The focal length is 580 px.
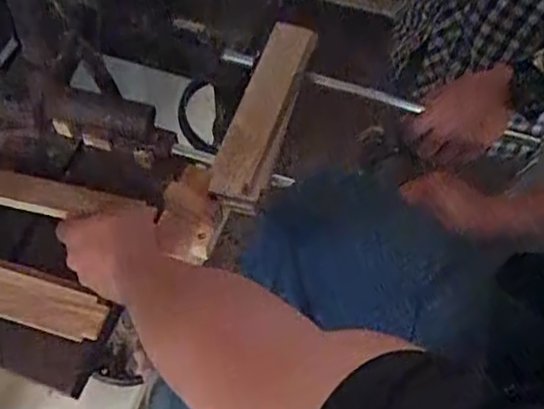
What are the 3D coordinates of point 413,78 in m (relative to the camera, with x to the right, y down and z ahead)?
(0.214, -0.192, 0.874)

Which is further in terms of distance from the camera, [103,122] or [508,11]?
[508,11]

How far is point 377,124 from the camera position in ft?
2.72

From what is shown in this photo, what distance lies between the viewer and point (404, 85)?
881 millimetres

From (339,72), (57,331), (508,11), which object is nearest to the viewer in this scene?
(57,331)

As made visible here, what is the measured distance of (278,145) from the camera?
2.189 feet

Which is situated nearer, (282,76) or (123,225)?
(123,225)

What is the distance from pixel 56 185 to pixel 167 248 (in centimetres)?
14.7

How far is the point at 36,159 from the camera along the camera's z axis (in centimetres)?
68.6

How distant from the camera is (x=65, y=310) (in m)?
0.58

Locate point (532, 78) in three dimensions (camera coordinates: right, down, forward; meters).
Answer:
(0.294, -0.143, 0.652)

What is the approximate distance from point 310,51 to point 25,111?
0.35 meters

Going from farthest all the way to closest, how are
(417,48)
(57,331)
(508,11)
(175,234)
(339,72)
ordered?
(339,72) > (417,48) > (508,11) > (175,234) > (57,331)

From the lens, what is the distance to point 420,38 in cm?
85.5

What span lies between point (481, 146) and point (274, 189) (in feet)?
0.88

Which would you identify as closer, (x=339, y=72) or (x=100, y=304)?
(x=100, y=304)

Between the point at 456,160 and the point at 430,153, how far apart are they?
0.03 meters

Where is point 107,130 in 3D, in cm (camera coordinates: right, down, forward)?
(-18.4, -8.2, 64.5)

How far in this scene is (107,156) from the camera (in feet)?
2.29

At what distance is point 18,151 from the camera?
665 mm

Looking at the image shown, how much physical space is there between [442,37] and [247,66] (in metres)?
0.28

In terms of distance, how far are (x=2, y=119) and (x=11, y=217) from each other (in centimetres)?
10.9

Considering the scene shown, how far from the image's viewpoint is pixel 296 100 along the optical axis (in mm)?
690
